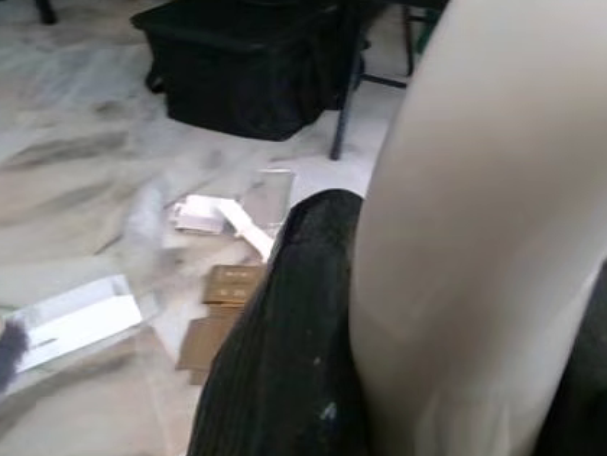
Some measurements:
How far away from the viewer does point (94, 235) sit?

44 inches

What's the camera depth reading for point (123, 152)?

51 inches

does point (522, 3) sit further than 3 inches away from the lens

No

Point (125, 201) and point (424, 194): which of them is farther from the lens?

Point (125, 201)

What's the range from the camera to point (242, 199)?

45 inches

